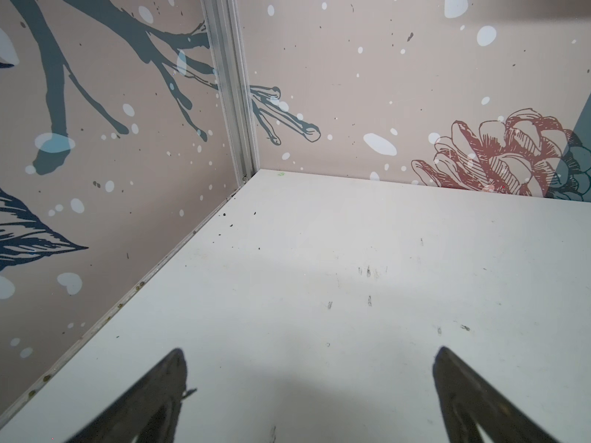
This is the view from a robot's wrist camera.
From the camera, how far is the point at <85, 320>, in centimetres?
Depth: 30 centimetres.
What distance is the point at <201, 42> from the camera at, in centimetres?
Maybe 40 centimetres.
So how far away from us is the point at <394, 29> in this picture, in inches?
Estimated at 14 inches.
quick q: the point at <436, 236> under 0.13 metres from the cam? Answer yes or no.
No.
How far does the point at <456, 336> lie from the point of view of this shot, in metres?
About 0.21 metres from the camera.
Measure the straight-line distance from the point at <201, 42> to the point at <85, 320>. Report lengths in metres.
Looks like 0.40 metres.
